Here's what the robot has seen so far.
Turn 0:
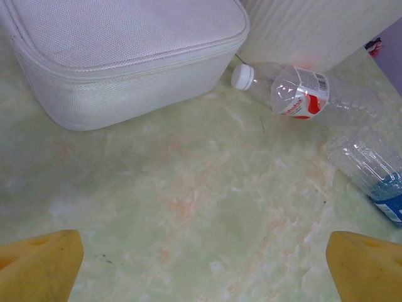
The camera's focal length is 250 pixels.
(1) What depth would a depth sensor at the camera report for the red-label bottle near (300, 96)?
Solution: 12.4 inches.
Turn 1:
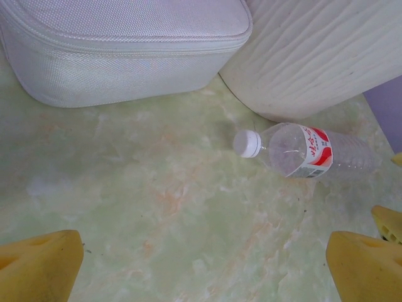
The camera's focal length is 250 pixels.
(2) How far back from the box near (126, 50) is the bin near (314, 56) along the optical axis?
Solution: 2.7 inches.
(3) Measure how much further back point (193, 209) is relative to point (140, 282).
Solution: 1.9 inches.
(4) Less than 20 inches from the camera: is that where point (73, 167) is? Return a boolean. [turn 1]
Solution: True
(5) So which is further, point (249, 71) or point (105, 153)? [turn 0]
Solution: Point (249, 71).
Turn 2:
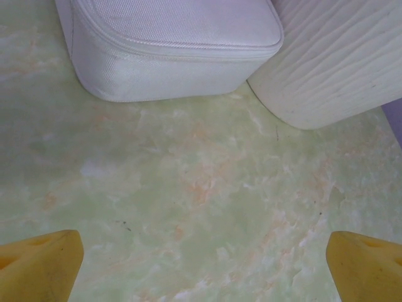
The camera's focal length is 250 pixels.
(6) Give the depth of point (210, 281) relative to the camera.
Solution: 9.9 inches.
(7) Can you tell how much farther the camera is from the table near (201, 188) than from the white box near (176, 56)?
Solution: 2.5 inches.
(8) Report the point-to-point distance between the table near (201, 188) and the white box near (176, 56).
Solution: 5.6 inches.
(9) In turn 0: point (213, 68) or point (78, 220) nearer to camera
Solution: Point (78, 220).
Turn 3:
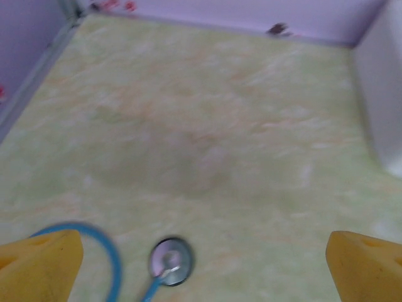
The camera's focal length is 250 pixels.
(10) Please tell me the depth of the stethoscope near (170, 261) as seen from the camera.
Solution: 9.8 inches.
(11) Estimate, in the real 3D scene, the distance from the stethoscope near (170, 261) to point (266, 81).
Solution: 11.2 inches.
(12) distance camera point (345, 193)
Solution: 11.6 inches.
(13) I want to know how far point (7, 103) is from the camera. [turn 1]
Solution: 8.4 inches.
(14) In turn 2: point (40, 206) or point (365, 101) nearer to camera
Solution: Point (40, 206).
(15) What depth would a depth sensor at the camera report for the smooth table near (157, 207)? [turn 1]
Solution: 9.7 inches.
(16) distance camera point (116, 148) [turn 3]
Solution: 12.5 inches.
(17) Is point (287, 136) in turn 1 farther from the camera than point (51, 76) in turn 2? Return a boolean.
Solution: True
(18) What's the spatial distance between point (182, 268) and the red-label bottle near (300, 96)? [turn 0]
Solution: 9.7 inches.
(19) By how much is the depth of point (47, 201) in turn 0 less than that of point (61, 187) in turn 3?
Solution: 2.6 inches.
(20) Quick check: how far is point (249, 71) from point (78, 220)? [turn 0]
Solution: 10.1 inches.
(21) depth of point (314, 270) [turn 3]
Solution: 10.0 inches.
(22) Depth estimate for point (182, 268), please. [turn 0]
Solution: 9.5 inches.
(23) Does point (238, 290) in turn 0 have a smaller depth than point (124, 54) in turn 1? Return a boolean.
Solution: False
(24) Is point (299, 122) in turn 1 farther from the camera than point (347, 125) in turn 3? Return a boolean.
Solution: True
